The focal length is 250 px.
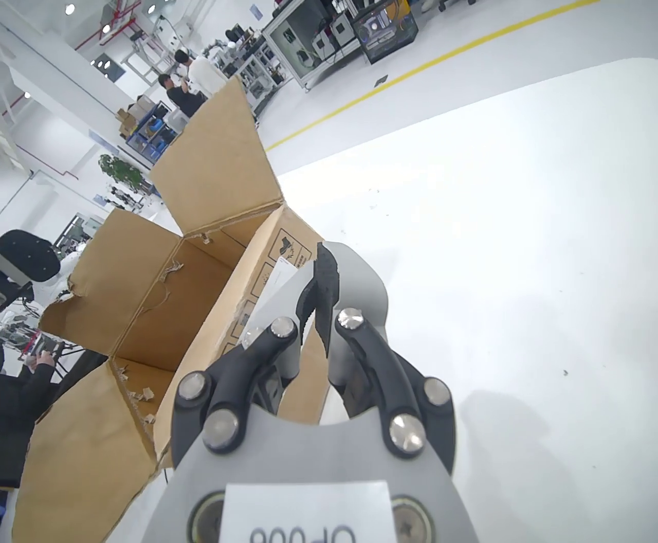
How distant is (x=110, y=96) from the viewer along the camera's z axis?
4.58 m

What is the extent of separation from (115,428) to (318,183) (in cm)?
50.8

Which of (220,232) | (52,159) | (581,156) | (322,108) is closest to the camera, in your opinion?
(581,156)

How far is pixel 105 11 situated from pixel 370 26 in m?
6.39

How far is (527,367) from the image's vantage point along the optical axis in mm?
185

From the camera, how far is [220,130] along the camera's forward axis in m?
0.26

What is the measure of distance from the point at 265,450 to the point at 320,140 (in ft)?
8.19

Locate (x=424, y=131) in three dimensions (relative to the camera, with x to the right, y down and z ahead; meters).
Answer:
(0.178, -0.227, 0.412)

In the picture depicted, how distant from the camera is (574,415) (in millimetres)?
154

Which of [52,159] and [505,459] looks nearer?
[505,459]

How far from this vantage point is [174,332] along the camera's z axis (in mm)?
428

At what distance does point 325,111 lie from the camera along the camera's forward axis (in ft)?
8.33

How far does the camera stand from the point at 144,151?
16.243ft

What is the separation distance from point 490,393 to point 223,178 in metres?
0.34

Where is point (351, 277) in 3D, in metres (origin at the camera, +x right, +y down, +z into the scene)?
(0.012, 0.006, 0.100)

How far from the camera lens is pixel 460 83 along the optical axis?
140.4 centimetres

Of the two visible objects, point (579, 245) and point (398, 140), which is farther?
point (398, 140)

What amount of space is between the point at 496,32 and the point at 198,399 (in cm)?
236.1

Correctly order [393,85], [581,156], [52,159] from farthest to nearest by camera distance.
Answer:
[52,159] > [393,85] > [581,156]

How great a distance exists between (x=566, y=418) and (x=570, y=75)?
40.2 cm

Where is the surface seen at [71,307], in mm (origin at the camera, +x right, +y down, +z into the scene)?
(-383, 68, 361)

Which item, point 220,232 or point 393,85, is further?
point 393,85

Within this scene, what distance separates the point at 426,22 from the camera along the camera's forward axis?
2.12 meters
